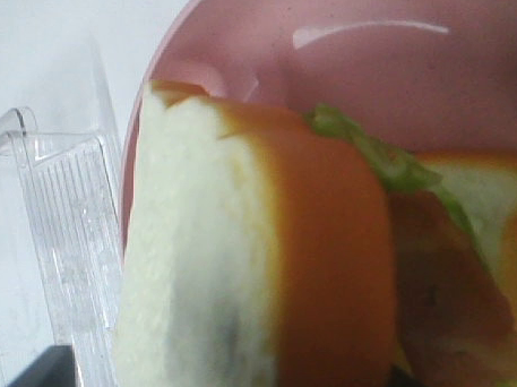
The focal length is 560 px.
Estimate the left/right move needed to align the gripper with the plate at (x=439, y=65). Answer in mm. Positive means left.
-63
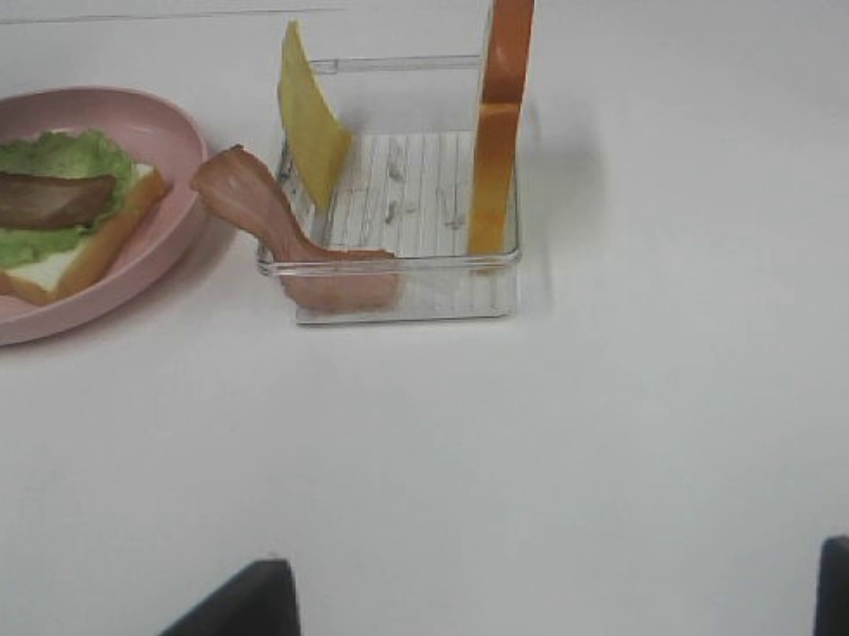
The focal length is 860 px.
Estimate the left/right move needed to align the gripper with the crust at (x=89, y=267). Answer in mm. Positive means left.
240
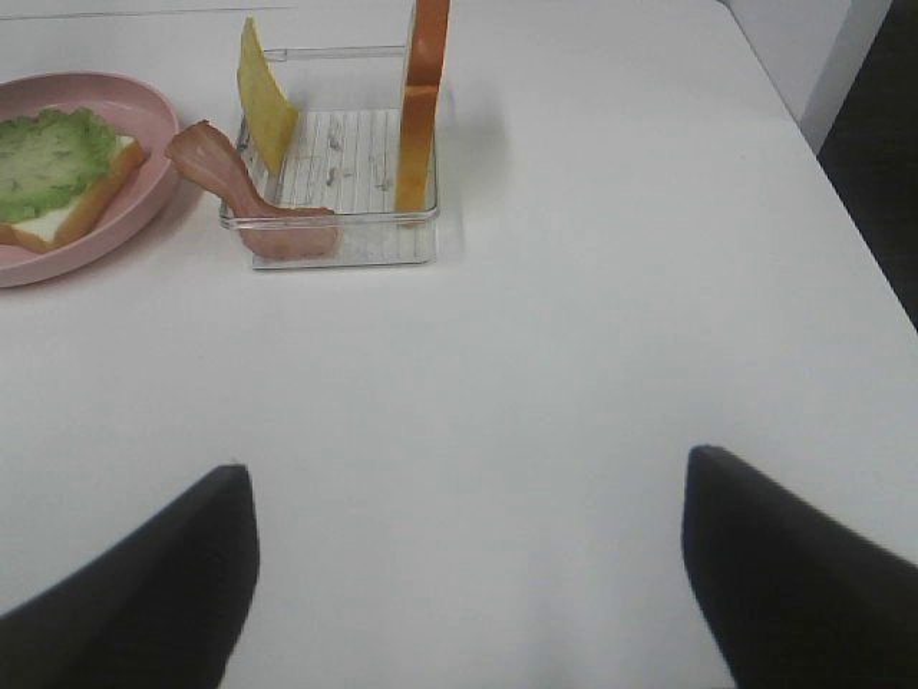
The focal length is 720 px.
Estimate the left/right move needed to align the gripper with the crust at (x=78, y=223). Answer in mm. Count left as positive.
240
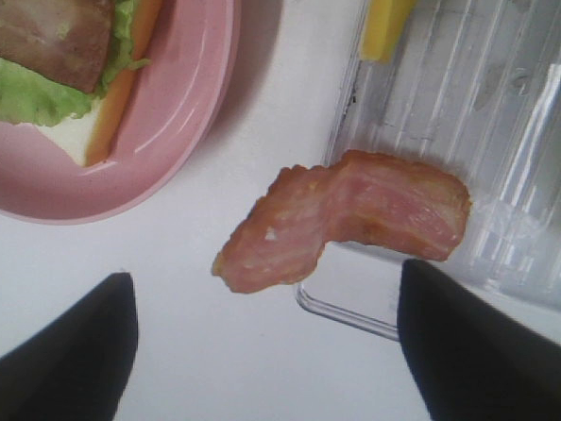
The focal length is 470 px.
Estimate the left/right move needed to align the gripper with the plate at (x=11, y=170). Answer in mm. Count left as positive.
126
